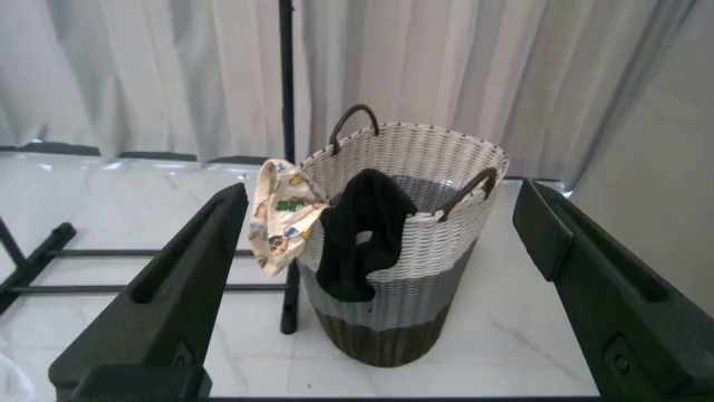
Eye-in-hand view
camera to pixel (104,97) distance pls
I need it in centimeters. 137.6 centimeters
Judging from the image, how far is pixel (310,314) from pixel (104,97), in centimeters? 118.6 centimeters
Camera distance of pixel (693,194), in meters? 0.904 meters
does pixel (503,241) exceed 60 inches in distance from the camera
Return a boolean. false
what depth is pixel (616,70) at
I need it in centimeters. 127.9 centimeters
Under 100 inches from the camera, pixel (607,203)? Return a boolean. true
